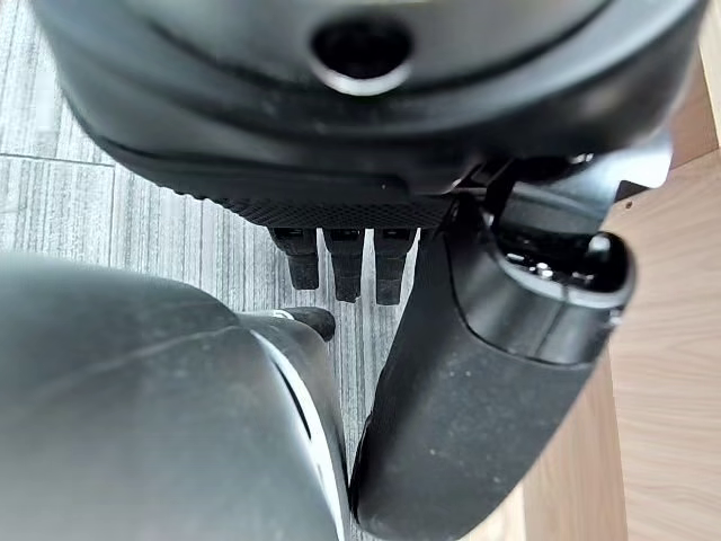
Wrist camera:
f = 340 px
In this image, the depth of the point at (34, 202) is roughly 46.9 cm.
In camera coordinates, the point at (141, 263) has a depth of 50.0 cm.
The distance separating the point at (247, 383) and the point at (496, 470) is roughly 5.7 cm.
The camera sees the point at (247, 383) at a depth of 7.8 cm.
From the viewpoint of this photo, the point at (501, 248) is 6.0 cm away.
